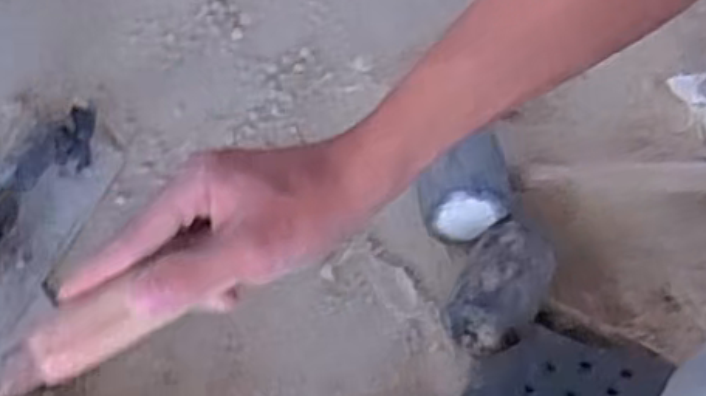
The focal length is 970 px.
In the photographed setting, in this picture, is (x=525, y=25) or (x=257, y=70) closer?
(x=525, y=25)

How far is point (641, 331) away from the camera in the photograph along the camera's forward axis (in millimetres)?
716

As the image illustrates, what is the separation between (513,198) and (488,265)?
3.18 inches

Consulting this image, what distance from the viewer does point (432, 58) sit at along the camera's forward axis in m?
0.458

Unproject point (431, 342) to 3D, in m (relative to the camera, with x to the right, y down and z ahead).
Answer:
(0.055, 0.102, 0.692)

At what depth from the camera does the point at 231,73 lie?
82.1 centimetres

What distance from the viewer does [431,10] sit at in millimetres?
905

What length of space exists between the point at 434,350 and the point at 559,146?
22.9cm

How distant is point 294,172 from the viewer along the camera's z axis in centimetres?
45.5

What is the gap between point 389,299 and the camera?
2.353 ft

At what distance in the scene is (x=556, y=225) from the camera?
0.747 m

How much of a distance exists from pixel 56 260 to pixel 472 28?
1.222 ft

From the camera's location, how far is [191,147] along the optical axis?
76.8 centimetres

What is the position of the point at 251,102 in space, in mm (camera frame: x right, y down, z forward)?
(-85, -80, 808)

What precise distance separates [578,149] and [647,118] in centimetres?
7.6

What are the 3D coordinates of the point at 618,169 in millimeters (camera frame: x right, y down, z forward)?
(212, -23, 781)

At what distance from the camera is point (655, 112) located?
84.6cm

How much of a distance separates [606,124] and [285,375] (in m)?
0.360

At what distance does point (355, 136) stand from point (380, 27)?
445mm
